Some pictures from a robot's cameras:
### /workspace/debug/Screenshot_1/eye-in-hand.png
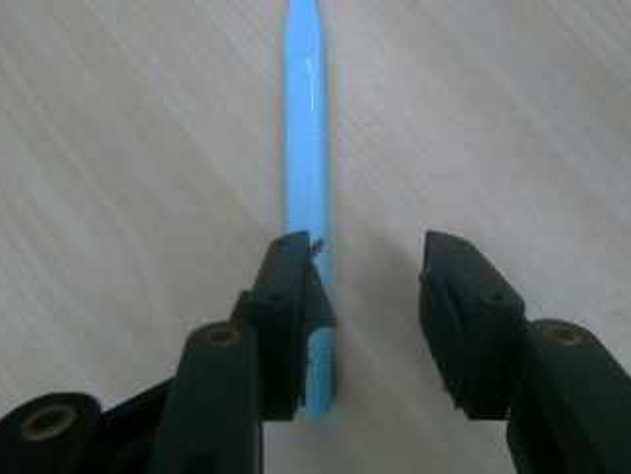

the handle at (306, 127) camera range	0.124 meters
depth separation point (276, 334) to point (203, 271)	0.062 meters
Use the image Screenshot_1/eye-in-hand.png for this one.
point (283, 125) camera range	0.133 meters
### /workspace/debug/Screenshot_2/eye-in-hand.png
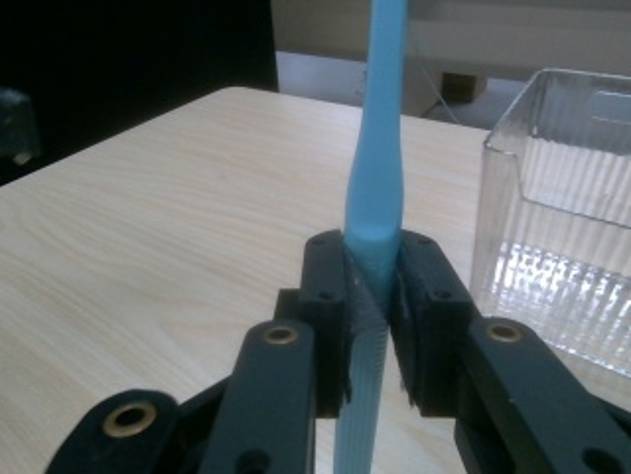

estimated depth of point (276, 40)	1.806 meters
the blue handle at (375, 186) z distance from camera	0.078 meters
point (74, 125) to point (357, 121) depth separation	0.629 meters
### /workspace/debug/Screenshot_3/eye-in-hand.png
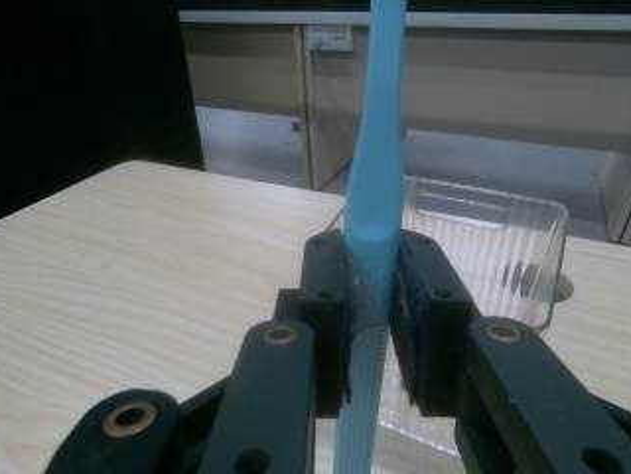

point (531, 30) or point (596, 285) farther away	point (531, 30)
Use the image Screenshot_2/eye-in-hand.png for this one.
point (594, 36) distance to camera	1.207 meters
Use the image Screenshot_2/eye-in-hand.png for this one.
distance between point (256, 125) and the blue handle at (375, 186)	0.433 meters
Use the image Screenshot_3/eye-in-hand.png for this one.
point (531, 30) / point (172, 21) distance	1.025 meters
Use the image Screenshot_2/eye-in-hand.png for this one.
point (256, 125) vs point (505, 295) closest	point (505, 295)
